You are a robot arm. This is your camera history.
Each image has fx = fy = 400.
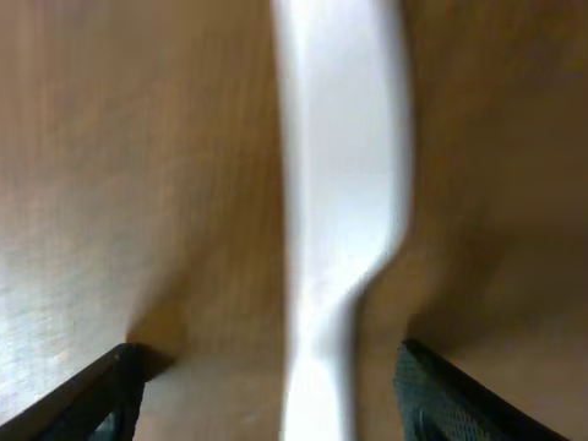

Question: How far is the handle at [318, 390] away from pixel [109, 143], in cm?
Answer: The 3D distance between the handle at [318, 390] and pixel [109, 143] comes to 7.6 cm.

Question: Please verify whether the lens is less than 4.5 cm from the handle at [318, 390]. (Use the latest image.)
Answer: no

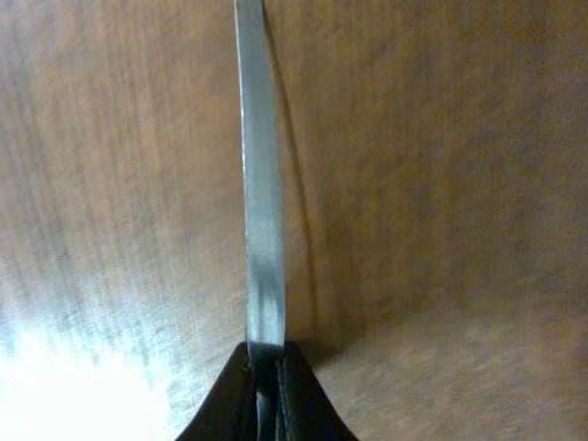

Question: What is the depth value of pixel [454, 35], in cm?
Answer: The distance from the camera to pixel [454, 35] is 7.8 cm.

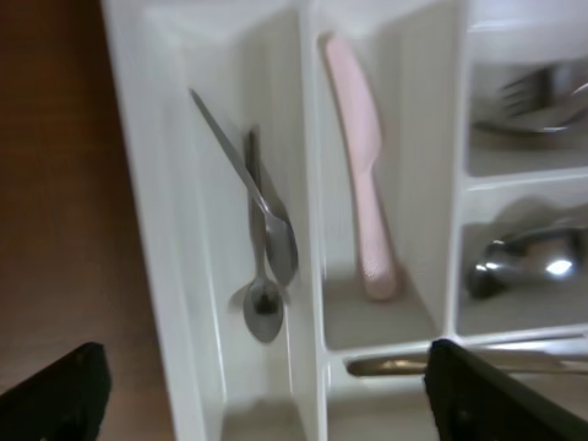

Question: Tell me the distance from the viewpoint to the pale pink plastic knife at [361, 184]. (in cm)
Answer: The distance between the lens and the pale pink plastic knife at [361, 184] is 26.4 cm.

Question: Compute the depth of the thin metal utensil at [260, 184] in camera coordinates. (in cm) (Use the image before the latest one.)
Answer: The thin metal utensil at [260, 184] is at a depth of 8.5 cm.

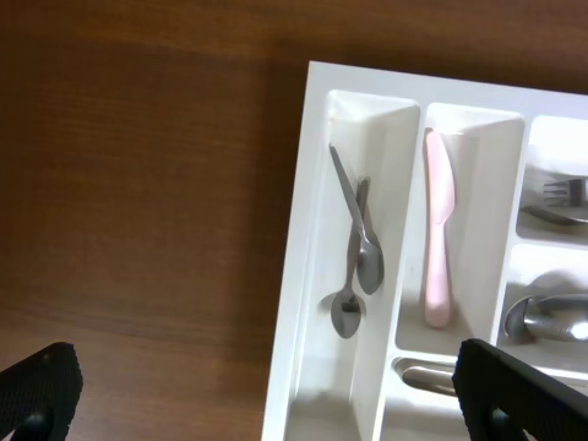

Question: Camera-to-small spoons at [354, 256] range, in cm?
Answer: The image puts the small spoons at [354, 256] at a depth of 36.4 cm.

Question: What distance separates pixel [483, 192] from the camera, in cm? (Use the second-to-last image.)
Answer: From the look of it, pixel [483, 192] is 27.6 cm from the camera.

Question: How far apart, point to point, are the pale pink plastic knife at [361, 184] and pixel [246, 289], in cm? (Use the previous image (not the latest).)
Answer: The real-world distance between the pale pink plastic knife at [361, 184] and pixel [246, 289] is approximately 10.6 cm.

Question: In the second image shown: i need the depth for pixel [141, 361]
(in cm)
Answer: Pixel [141, 361] appears at a camera distance of 9.8 cm.

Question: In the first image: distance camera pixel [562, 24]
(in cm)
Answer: The camera sees pixel [562, 24] at a depth of 7.7 cm.

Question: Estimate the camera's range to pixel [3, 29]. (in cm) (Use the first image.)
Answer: Pixel [3, 29] lies at roughly 6.9 cm from the camera.

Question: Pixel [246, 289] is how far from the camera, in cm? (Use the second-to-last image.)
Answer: Relative to the camera, pixel [246, 289] sits at a depth of 27.6 cm.

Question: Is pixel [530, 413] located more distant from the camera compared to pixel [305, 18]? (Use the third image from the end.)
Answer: yes

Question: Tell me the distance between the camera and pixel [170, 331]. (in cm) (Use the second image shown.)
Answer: The camera sees pixel [170, 331] at a depth of 9.5 cm.

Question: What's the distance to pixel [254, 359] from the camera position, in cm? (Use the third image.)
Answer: The image puts pixel [254, 359] at a depth of 29.2 cm.

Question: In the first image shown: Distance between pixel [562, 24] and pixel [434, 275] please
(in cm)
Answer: Taking depth into account, pixel [562, 24] and pixel [434, 275] are 5.5 cm apart.

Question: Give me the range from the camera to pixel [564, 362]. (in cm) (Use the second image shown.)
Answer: Pixel [564, 362] sits 10.0 cm from the camera.

